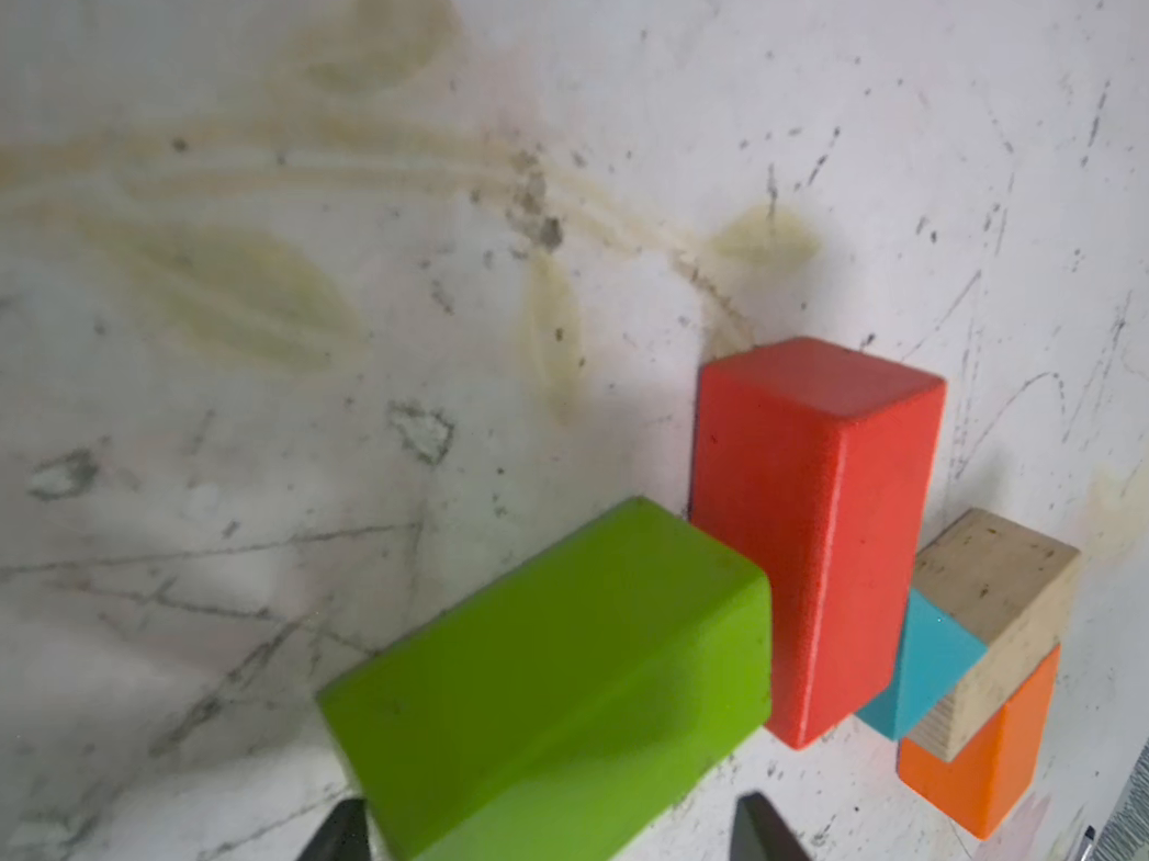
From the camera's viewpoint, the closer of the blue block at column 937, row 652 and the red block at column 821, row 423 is the red block.
